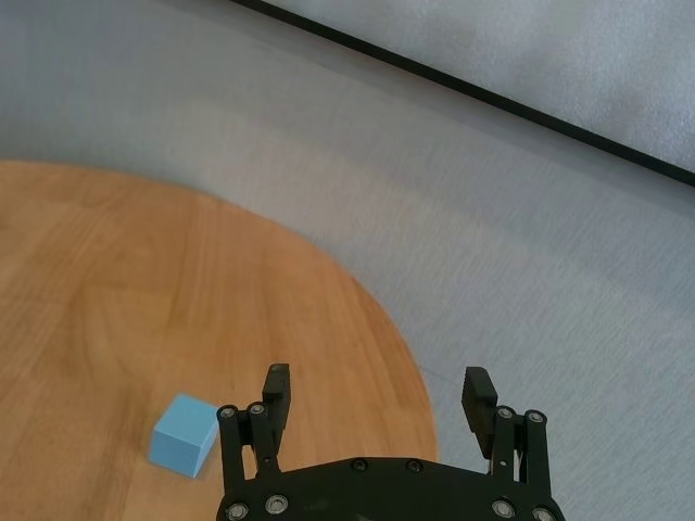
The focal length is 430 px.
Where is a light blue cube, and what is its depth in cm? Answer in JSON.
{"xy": [185, 433], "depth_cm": 24.4}
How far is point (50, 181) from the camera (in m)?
0.48
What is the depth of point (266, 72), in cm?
51.3
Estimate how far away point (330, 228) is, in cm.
56.8
